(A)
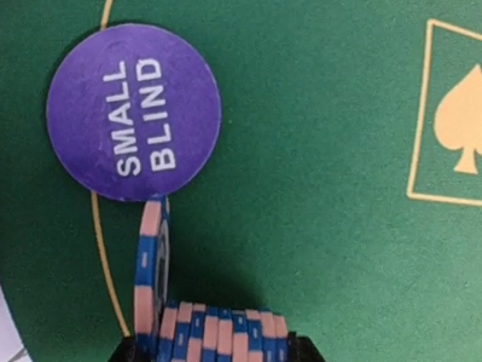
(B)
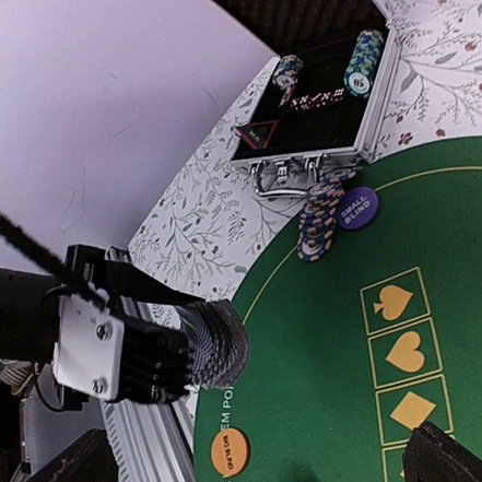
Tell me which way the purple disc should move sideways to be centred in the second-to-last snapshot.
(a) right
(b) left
(a)
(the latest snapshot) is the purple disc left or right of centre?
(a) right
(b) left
(a)
